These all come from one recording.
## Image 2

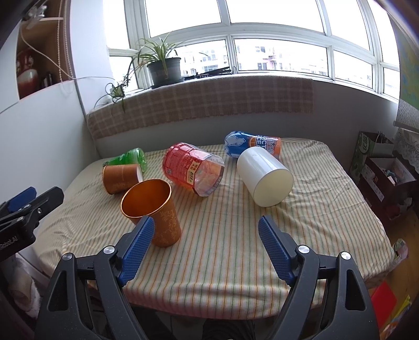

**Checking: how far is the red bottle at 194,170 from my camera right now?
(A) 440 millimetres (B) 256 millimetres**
(B) 256 millimetres

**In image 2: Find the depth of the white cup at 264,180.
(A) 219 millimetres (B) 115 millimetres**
(A) 219 millimetres

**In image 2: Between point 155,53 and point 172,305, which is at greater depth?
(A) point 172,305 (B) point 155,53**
(B) point 155,53

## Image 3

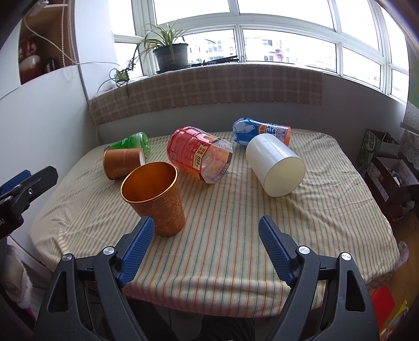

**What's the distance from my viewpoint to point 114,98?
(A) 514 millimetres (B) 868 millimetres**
(A) 514 millimetres

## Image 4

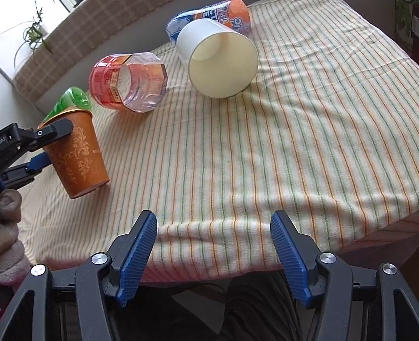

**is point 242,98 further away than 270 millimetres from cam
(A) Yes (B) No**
(B) No

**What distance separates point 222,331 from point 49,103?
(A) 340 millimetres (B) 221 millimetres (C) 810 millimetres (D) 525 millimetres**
(C) 810 millimetres

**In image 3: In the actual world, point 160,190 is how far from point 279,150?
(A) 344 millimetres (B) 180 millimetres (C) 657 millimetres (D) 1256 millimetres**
(B) 180 millimetres

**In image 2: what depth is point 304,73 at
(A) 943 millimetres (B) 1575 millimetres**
(A) 943 millimetres

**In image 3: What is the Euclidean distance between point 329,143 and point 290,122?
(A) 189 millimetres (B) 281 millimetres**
(A) 189 millimetres

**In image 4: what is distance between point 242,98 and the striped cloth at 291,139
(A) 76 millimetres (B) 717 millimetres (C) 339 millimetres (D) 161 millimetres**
(A) 76 millimetres

